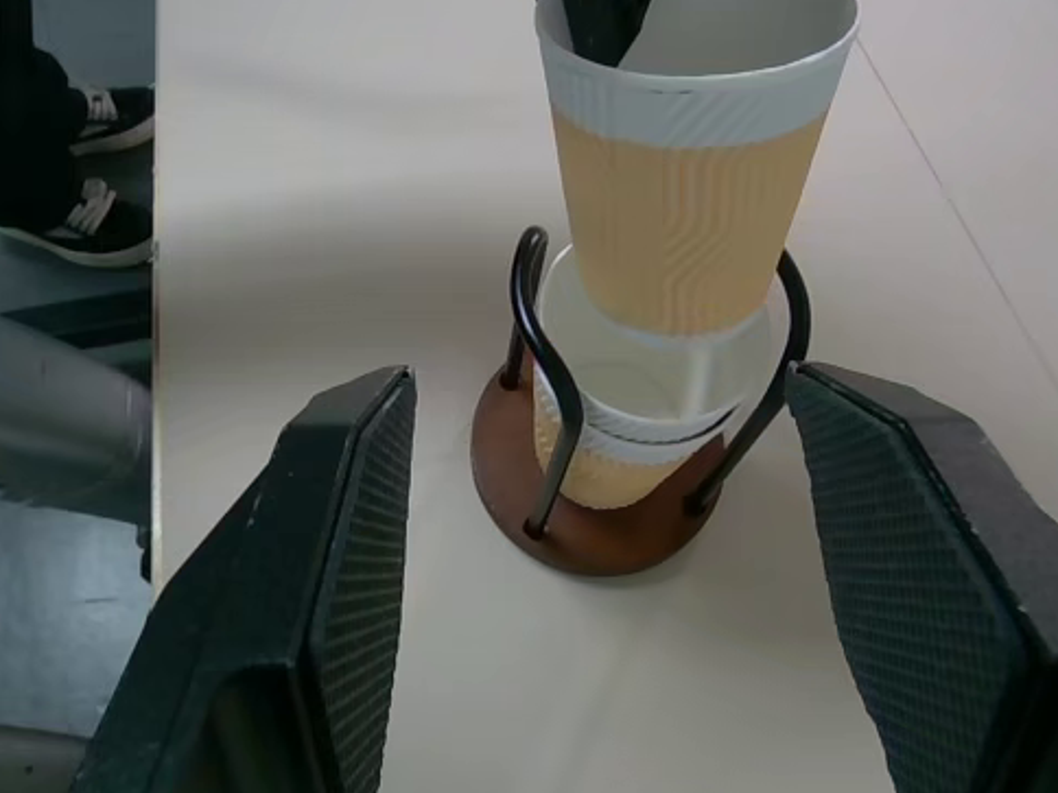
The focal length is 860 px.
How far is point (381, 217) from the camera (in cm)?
40.9
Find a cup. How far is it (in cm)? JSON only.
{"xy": [685, 140], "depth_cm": 16.1}
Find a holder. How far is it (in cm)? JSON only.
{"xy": [617, 542], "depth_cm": 32.7}
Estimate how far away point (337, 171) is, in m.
0.420
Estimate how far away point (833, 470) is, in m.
0.091
